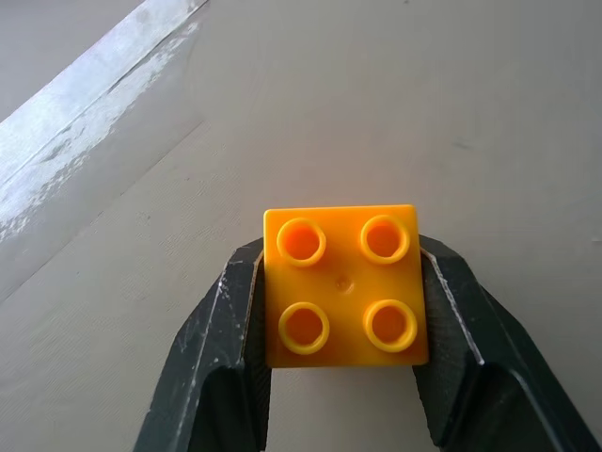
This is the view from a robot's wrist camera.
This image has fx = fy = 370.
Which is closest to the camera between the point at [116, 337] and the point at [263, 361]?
the point at [263, 361]
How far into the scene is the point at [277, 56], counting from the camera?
14 centimetres
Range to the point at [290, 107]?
13 centimetres
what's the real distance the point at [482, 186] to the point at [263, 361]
8 centimetres
